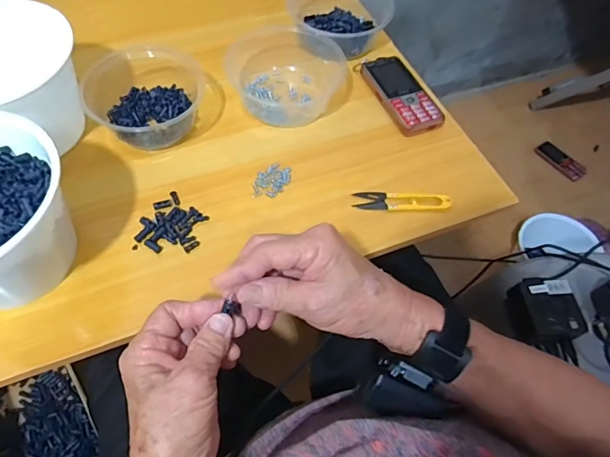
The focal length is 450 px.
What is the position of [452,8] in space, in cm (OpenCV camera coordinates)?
(34.8, -52.8, 108.5)

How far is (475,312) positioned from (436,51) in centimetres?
76.5

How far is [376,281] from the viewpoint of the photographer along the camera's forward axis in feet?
1.08

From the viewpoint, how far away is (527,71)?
1.37 metres

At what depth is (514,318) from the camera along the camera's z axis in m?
0.64

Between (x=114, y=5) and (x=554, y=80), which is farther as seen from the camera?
(x=554, y=80)

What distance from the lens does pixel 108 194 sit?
0.48m

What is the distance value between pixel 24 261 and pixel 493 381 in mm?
387

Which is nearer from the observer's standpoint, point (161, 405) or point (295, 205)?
point (161, 405)

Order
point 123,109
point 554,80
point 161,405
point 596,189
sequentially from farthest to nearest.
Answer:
1. point 554,80
2. point 596,189
3. point 123,109
4. point 161,405

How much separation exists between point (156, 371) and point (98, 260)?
0.19m

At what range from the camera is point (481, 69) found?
4.229ft

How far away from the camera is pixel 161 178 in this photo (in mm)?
501

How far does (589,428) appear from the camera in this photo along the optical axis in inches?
12.45

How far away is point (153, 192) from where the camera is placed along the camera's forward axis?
48.8 cm

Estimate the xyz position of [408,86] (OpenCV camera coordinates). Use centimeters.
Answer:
(13.3, -18.5, 58.7)

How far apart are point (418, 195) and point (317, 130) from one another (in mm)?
149

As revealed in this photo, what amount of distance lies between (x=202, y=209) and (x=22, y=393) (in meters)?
0.64

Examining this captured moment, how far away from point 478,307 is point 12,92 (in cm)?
68.0

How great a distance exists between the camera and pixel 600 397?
33.2 centimetres

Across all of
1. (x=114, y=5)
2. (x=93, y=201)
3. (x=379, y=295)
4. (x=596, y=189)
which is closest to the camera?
(x=379, y=295)

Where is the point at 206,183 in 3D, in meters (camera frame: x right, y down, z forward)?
(-0.113, -0.052, 0.503)

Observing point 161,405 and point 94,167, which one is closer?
point 161,405
